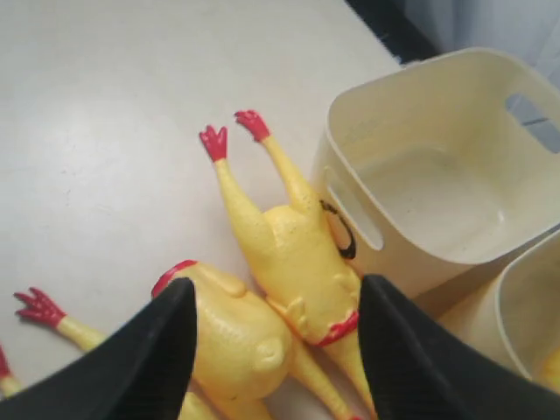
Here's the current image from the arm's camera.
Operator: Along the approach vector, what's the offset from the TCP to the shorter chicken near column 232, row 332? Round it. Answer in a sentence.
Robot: The approach depth from the fingertips to the shorter chicken near column 232, row 332 is about 16 cm.
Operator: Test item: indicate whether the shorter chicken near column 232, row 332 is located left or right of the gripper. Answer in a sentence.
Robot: In the photo, the shorter chicken near column 232, row 332 is found to the left of the gripper.
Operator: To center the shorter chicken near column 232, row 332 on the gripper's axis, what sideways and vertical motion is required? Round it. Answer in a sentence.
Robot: Aligning the claw with the shorter chicken near column 232, row 332 in the tool frame takes 3 cm left and 13 cm down.
